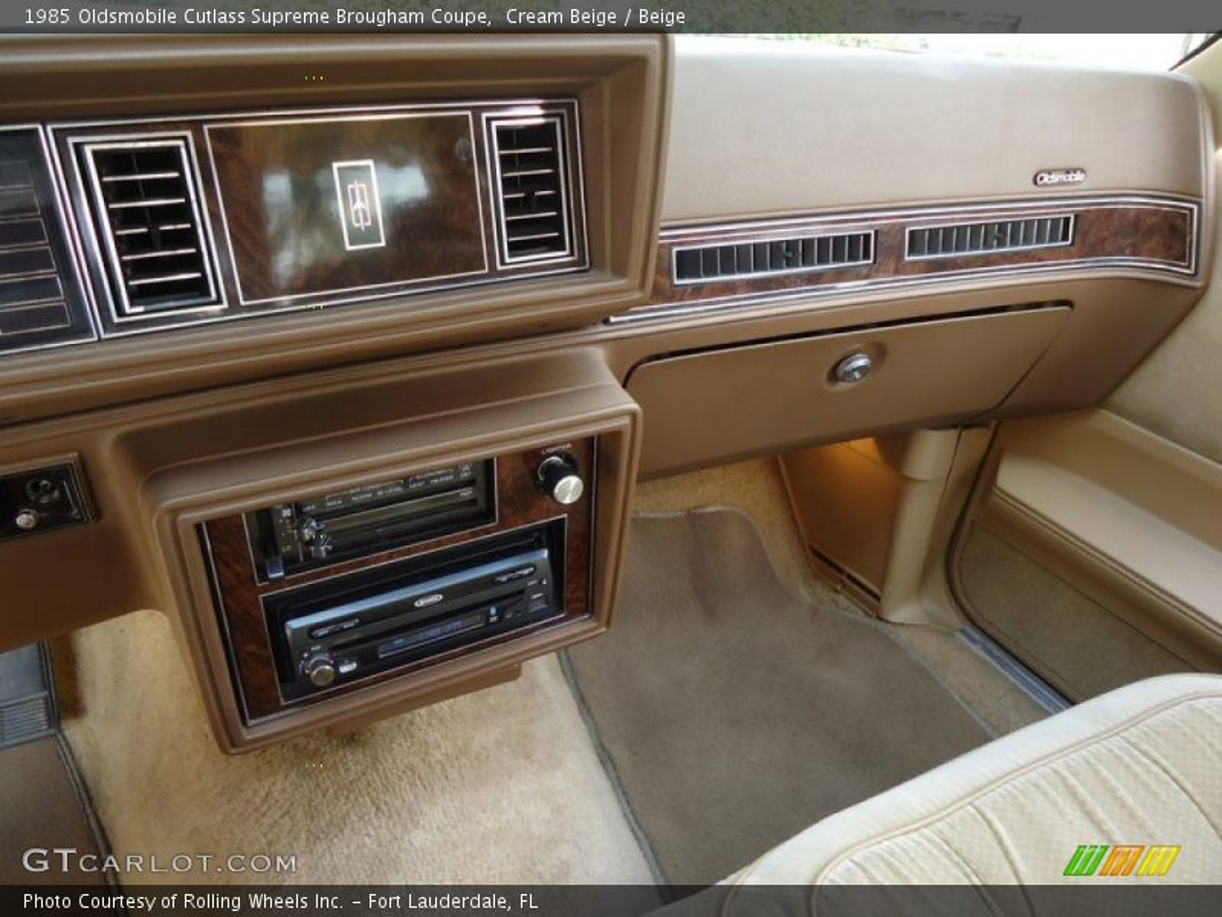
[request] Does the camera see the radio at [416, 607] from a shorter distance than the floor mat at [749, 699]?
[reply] Yes.
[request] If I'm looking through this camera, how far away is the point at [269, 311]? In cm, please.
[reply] 81.0 centimeters.
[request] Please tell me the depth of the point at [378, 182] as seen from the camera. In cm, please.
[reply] 81.3 centimeters.
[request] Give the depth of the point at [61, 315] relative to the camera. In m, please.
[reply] 0.773 meters.
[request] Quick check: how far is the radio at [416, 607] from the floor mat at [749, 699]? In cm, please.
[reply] 49.6 centimeters.
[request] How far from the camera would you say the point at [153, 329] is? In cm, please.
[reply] 79.1 centimeters.
